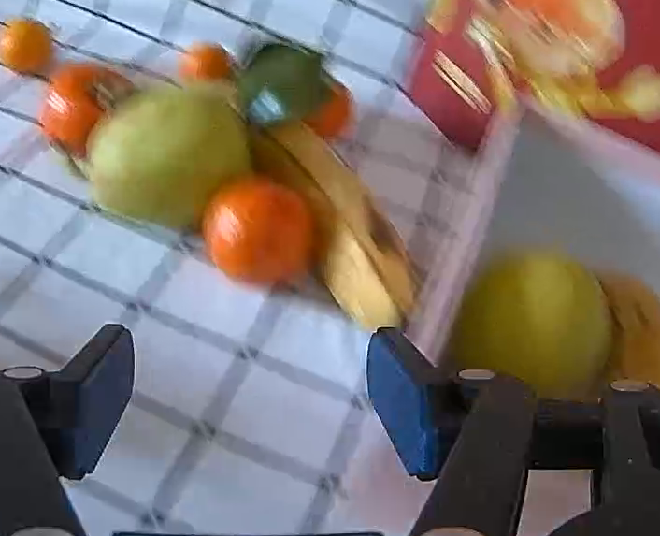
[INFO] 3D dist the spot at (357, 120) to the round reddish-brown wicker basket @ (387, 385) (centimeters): no round reddish-brown wicker basket in view
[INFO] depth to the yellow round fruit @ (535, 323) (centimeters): 23.6
